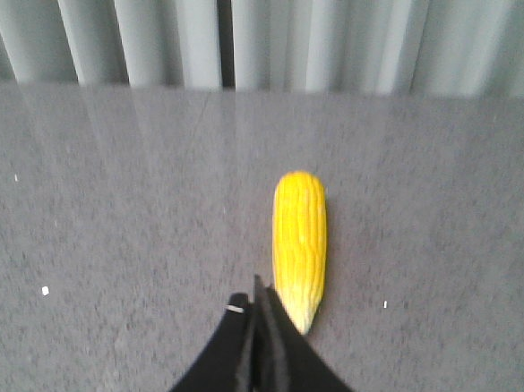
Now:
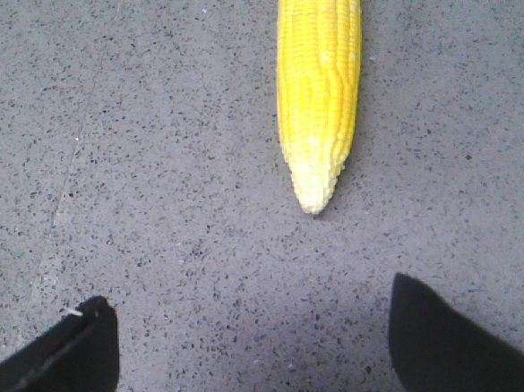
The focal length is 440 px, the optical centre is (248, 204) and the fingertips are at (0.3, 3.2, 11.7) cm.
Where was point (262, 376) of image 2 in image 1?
out of view
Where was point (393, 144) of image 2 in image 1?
[354, 295]
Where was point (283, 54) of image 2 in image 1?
[276, 236]
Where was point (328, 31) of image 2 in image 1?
[304, 223]
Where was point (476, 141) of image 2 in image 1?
[411, 295]
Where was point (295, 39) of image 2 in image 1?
[283, 228]
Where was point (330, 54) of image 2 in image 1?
[305, 237]
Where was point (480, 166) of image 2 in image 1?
[414, 311]
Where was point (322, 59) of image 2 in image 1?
[301, 240]
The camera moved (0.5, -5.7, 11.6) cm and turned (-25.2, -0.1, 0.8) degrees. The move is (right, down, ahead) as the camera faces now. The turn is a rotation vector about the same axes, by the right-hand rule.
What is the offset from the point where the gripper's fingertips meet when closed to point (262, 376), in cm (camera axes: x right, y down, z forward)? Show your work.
Match in image 1: out of view, so can't triangulate
Estimated depth ~ 21.3 cm
Right of the camera = (x - centre x) * depth / focal length = (262 - 248) * 21.3 / 440 = 0.7 cm
Down from the camera = (y - centre y) * depth / focal length = (376 - 204) * 21.3 / 440 = 8.3 cm
Offset = (right, down, depth) - fingertips = (0.7, 8.3, 21.3) - (0.3, 3.2, 11.7) = (0.4, 5.1, 9.6) cm
Would the fingertips close on that exact spot? no
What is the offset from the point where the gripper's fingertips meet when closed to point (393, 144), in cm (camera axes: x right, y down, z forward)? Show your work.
Match in image 1: (354, 295)
Lens distortion: small
With the camera's turn undone = (354, 295) rotated by (25.2, 0.1, -0.8) degrees = (356, 97)
Disparity in y = 97 - 144 = -47 px
Pixels from centre = 97 - 204 = -107 px
Depth = (focal length * move down - pixels from centre * move ahead) / disparity = (440 * (-5.7) - (-107) * 11.6) / (-47) = (-2508 - (-1241.2)) / (-47) = -1266.8 / (-47) = 27.0 cm
Right of the camera = (x - centre x) * depth / focal length = (393 - 248) * 27.0 / 440 = 8.9 cm
Down from the camera = (y - centre y) * depth / focal length = (144 - 204) * 27.0 / 440 = -3.7 cm
Offset = (right, down, depth) - fingertips = (8.9, -3.7, 27.0) - (0.3, 3.2, 11.7) = (8.6, -6.9, 15.3) cm
Would the fingertips close on that exact spot? no
